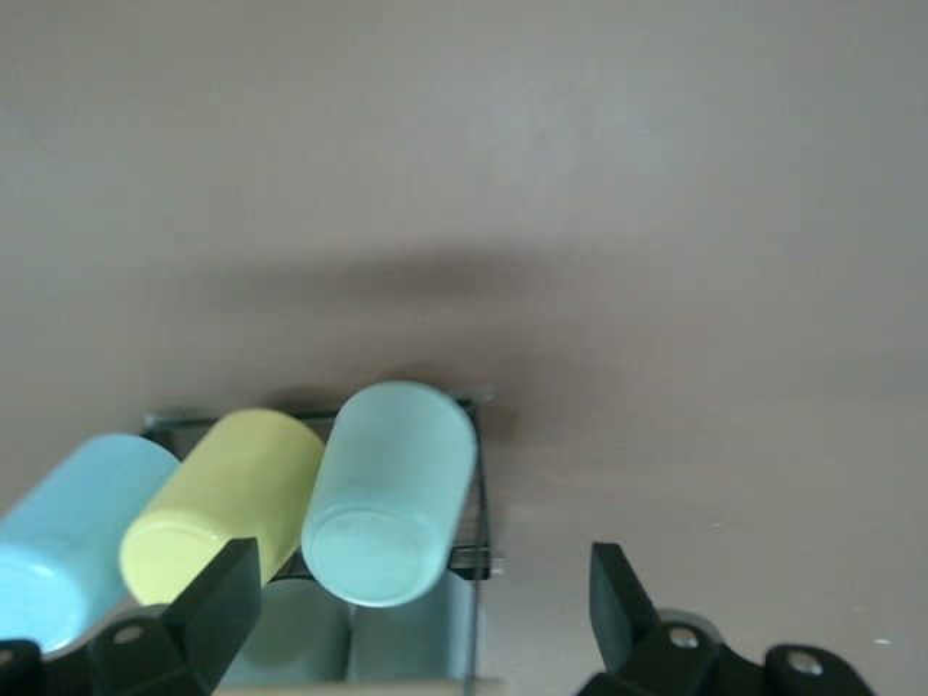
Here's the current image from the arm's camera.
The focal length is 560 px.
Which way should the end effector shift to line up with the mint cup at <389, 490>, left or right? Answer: left
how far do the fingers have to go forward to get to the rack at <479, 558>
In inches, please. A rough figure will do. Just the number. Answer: 8
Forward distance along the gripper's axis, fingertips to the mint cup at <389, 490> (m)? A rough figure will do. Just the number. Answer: 0.05
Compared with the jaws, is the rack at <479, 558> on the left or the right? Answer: right
